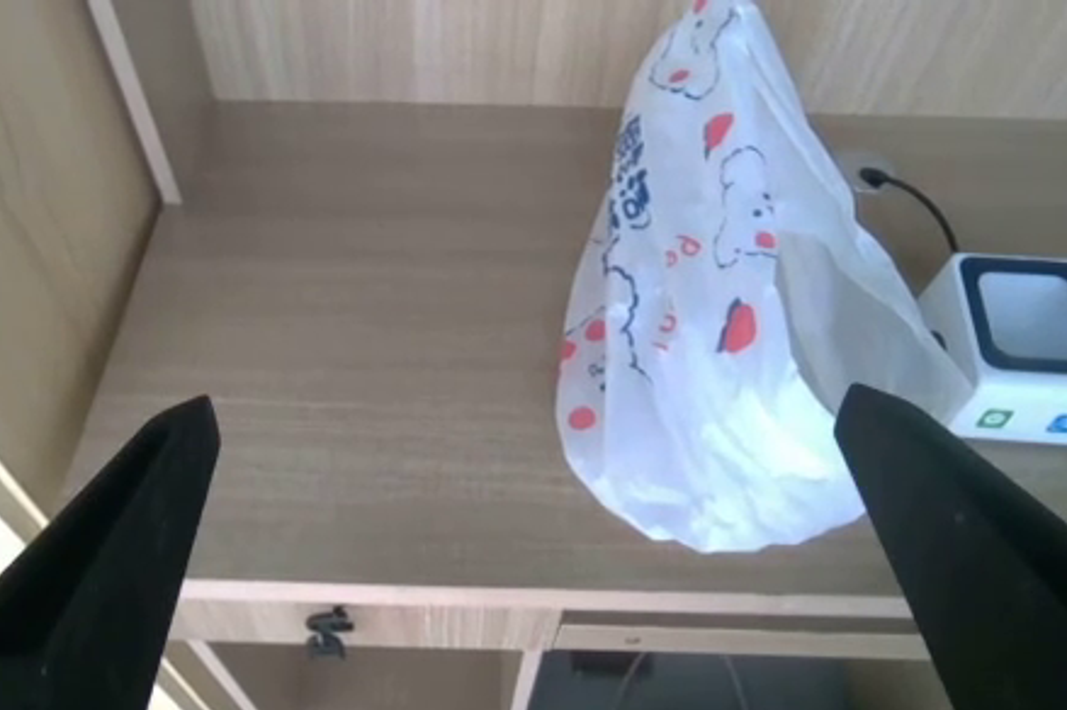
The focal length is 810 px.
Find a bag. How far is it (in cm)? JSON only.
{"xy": [744, 312], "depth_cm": 41.6}
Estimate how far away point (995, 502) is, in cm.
9.5
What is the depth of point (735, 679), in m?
1.157
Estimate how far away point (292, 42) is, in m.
0.683
